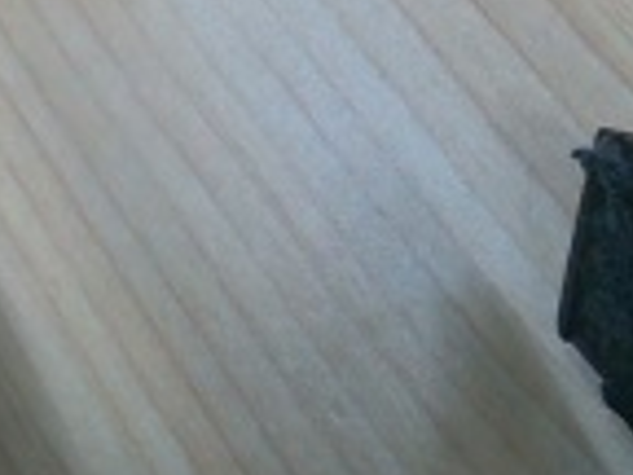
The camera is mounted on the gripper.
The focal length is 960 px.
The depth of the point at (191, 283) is 114 mm.
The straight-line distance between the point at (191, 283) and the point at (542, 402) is 41 mm.
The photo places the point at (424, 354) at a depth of 116 mm.
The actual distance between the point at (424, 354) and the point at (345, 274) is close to 12 mm.
